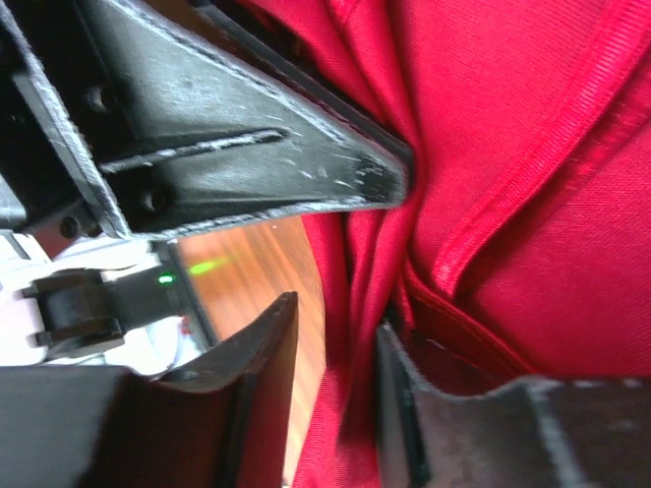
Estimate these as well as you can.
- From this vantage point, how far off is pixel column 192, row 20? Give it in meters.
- 0.091 m
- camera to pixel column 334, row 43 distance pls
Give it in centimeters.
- 9.9 cm
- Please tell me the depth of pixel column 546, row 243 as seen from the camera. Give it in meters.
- 0.087 m
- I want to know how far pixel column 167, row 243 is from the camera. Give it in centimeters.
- 46.7 cm
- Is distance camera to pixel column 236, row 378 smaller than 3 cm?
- no
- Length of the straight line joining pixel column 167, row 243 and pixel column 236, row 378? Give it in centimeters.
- 43.7 cm
